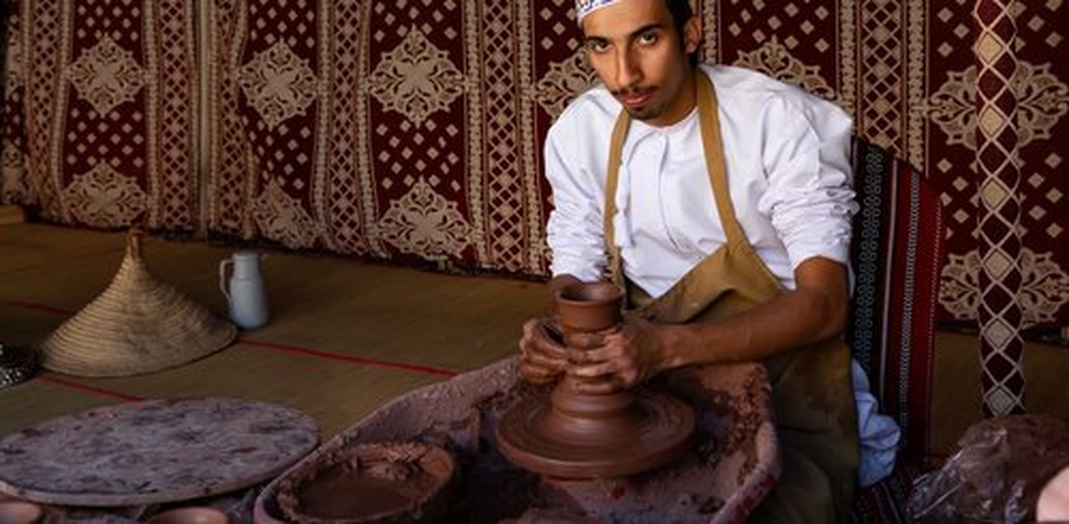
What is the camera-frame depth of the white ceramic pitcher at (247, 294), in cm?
473.4
